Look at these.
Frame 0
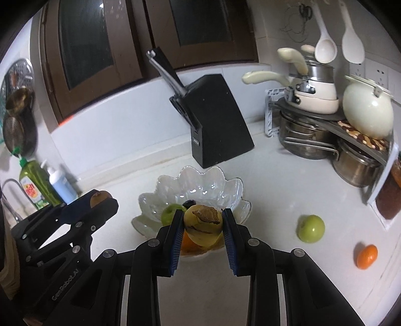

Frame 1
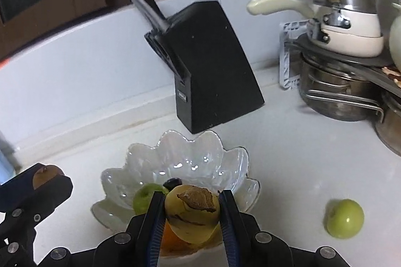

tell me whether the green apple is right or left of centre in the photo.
right
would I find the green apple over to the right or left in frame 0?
right
